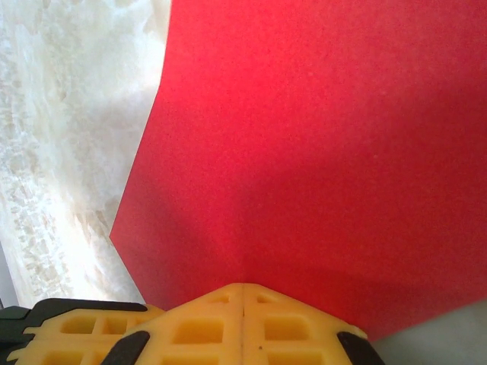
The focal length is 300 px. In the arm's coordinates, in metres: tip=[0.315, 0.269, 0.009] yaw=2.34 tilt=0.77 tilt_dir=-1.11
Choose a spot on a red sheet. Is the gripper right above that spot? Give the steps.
Red sheet: pixel (310, 166)
Spot straight below the gripper: (246, 298)
Gap right in the image ≈ 0.021 m
Gap up in the image ≈ 0.045 m
Image right, in the arm's axes = (cos(yaw), sin(yaw)) = (cos(2.34), sin(2.34)) = (-0.696, 0.718)
Image up, in the arm's axes = (-sin(yaw), cos(yaw)) = (-0.718, -0.696)
Move = gap right * image right + gap up * image up = 0.021 * (-0.696, 0.718) + 0.045 * (-0.718, -0.696) = (-0.047, -0.016) m
New position = tip + move = (0.315, 0.269) + (-0.047, -0.016) = (0.268, 0.253) m
Length of the move = sqrt((-0.047)^2 + (-0.016)^2) = 0.050 m
Lined up (within 0.02 m)? 0.050 >= 0.02, so no
